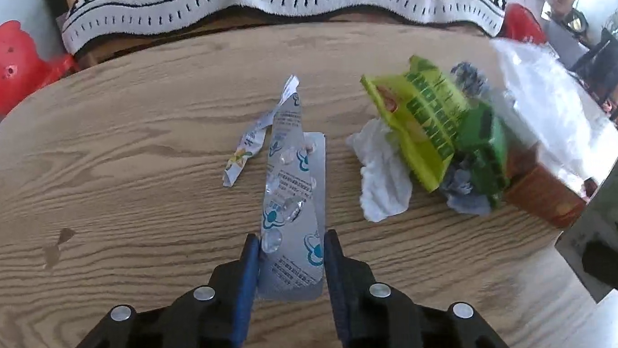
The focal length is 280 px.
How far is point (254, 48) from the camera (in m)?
0.308
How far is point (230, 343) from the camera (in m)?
0.063
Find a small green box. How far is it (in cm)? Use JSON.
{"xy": [483, 145], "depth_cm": 12.8}
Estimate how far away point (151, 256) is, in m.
0.156
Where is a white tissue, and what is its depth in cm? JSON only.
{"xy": [382, 176], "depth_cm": 16.4}
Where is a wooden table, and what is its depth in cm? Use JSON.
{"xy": [107, 203], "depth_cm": 17.9}
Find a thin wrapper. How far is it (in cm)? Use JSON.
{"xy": [251, 145], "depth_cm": 20.5}
